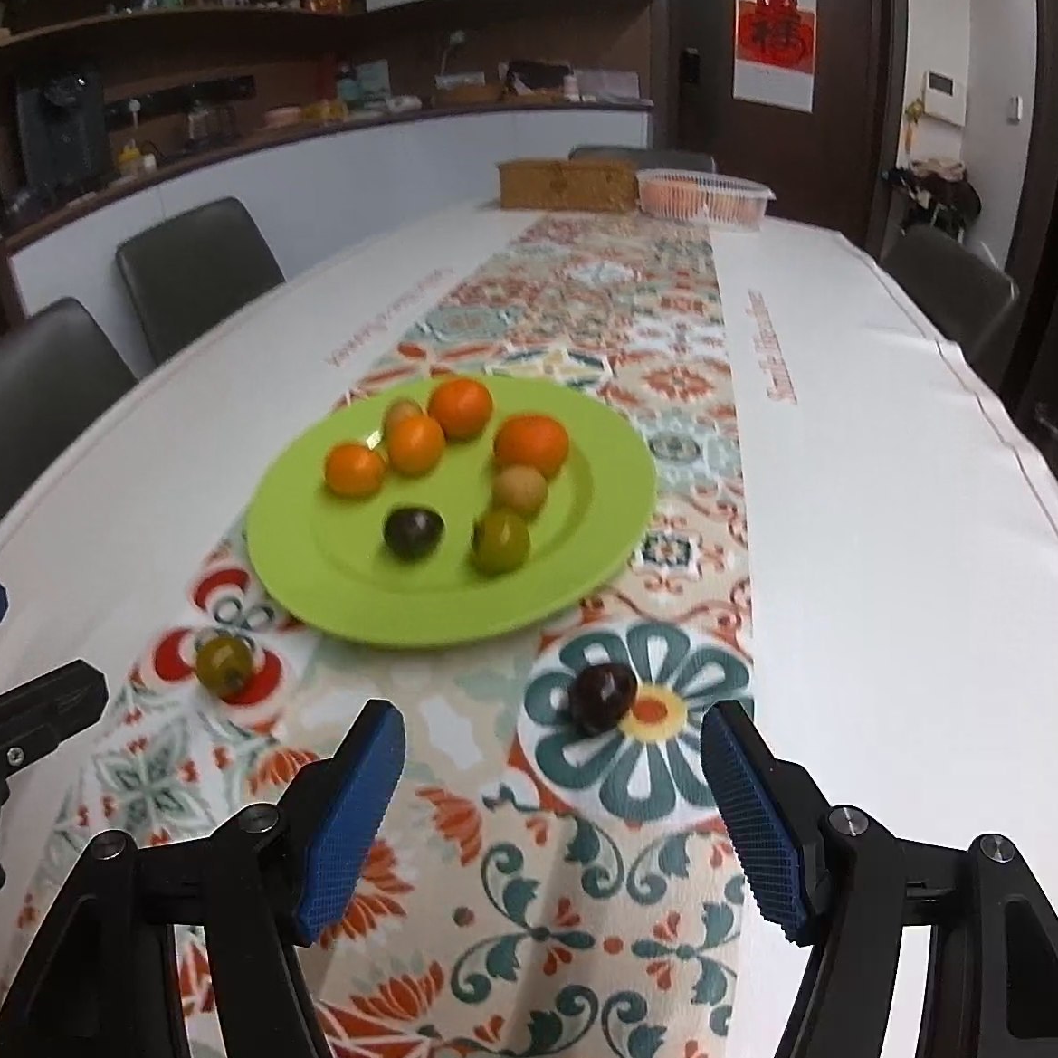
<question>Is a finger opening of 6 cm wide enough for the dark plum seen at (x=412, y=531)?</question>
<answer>Yes</answer>
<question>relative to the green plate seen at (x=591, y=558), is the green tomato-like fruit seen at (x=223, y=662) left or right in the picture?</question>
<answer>Left</answer>
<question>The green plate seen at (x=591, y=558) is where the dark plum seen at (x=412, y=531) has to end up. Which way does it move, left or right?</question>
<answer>Right</answer>
